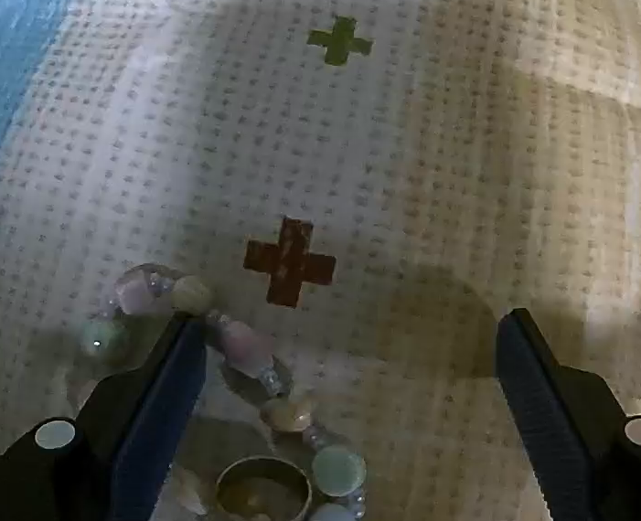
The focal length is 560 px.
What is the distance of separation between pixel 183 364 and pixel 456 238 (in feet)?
0.218

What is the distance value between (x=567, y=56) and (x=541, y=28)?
1.1 centimetres

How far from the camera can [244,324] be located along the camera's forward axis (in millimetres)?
123

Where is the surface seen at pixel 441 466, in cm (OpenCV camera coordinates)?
(2.5, 4.5, 11.5)

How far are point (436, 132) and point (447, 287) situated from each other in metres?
0.038

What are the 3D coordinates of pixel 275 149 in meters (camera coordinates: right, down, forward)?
(-0.011, -0.026, 0.132)

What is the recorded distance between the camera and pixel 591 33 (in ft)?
0.453

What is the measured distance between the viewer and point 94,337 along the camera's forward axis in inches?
4.82

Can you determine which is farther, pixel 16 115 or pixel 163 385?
pixel 16 115

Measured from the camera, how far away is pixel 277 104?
0.442 ft

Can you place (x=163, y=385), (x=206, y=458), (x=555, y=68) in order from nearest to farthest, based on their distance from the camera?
(x=163, y=385) → (x=206, y=458) → (x=555, y=68)

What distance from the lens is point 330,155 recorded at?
0.132 m

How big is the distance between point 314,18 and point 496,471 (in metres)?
0.121

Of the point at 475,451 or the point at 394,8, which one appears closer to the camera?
the point at 475,451

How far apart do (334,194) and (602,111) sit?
76 millimetres

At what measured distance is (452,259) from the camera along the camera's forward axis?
4.95 inches

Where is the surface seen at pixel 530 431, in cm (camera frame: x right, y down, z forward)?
(3.8, 3.3, 9.6)

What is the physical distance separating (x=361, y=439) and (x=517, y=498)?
0.038 meters

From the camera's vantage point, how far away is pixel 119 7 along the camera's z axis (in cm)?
14.2

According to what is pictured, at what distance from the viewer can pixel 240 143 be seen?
0.435ft

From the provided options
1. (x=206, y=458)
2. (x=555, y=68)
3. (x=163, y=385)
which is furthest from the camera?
(x=555, y=68)

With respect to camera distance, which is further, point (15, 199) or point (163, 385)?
point (15, 199)

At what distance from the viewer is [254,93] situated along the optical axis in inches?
5.33
